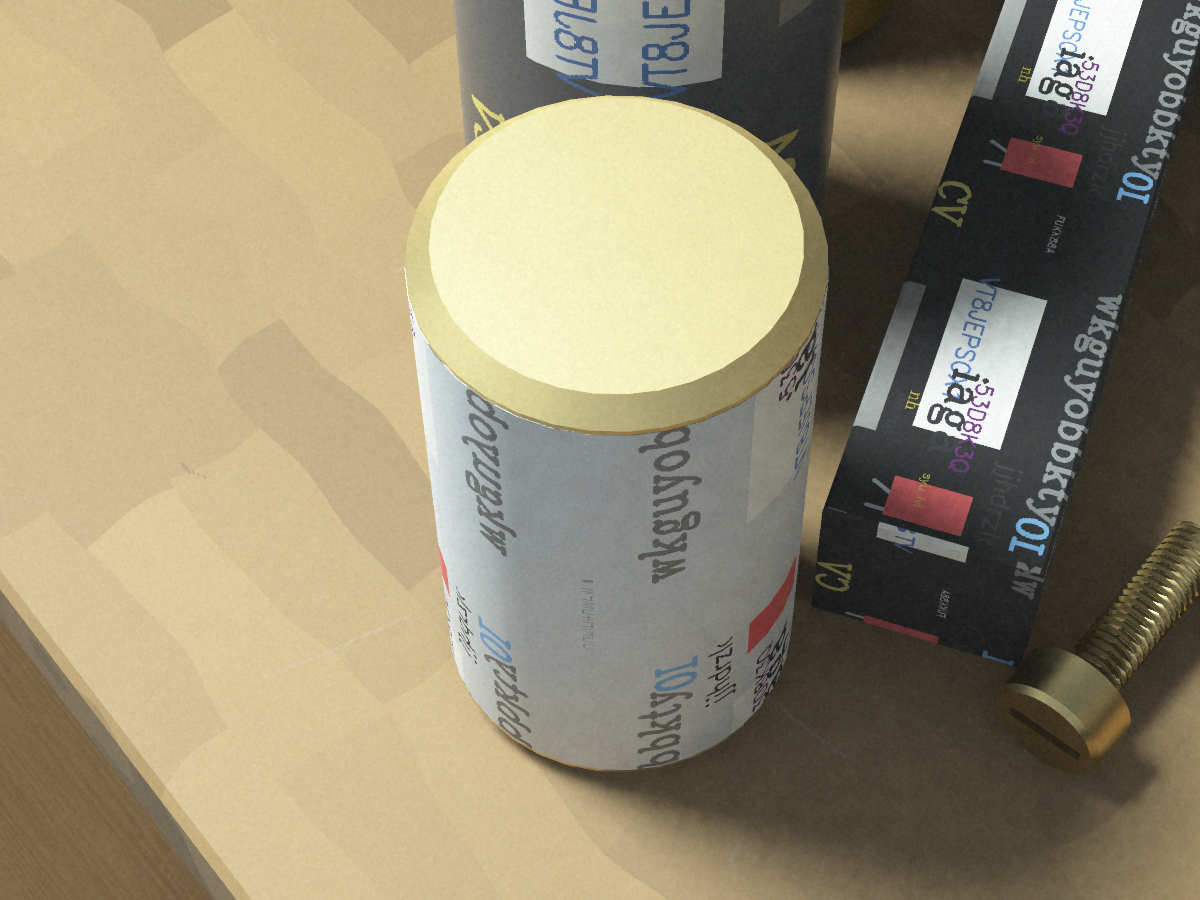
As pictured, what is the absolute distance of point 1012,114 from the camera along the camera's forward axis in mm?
516

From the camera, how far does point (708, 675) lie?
0.448 m

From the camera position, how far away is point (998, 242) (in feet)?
1.632

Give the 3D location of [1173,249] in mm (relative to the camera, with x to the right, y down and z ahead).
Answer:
(123, -43, 542)

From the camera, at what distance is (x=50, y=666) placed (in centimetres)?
50.2

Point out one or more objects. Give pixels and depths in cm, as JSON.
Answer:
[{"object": "can", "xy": [618, 421], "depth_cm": 37.6}]

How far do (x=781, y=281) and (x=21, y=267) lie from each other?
21.9 cm

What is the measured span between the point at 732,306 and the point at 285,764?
0.483ft

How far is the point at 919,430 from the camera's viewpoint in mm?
473

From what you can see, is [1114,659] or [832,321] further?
[832,321]

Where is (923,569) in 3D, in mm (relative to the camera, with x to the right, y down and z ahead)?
(60, 22, 469)

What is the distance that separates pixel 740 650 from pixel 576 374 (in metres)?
0.090

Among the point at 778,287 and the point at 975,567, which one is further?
the point at 975,567

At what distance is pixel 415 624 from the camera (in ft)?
1.619

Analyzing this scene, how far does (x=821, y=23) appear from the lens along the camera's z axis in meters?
0.450

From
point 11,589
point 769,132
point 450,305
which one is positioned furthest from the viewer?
point 11,589

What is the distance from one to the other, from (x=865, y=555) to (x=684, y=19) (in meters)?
0.109

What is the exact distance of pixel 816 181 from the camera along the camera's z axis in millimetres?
493
